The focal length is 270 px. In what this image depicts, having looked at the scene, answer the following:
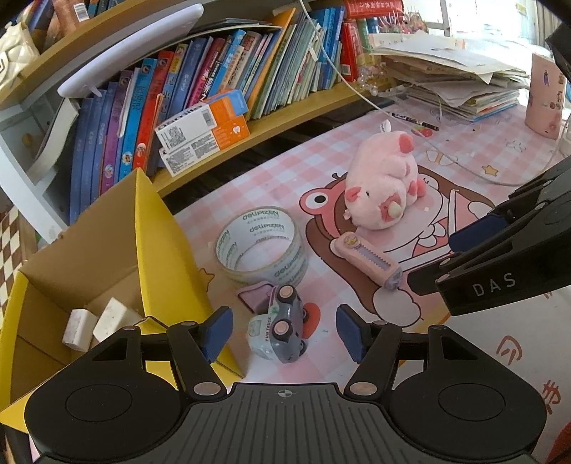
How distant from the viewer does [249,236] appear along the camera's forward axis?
0.28m

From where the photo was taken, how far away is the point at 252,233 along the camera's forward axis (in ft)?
0.93

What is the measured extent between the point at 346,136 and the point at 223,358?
38.2 cm

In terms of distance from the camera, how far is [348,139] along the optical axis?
403 mm

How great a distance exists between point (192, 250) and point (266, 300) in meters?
0.16

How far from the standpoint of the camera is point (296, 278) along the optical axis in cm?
24.3

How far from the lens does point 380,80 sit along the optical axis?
462mm

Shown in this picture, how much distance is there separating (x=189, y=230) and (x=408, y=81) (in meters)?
0.48

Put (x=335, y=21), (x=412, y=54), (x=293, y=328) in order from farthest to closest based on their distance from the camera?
(x=335, y=21) > (x=412, y=54) > (x=293, y=328)

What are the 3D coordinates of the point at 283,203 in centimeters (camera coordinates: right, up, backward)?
(-0.3, 5.4, -33.2)

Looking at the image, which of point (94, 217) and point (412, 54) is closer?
point (94, 217)

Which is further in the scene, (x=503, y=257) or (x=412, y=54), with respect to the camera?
(x=412, y=54)

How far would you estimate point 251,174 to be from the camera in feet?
1.31

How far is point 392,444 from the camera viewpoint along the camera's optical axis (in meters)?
0.04

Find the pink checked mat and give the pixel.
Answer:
(249, 170)

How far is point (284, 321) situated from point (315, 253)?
0.337 feet

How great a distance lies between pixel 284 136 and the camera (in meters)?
0.61

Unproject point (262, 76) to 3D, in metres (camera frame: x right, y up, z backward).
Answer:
(-0.042, 0.293, -0.392)
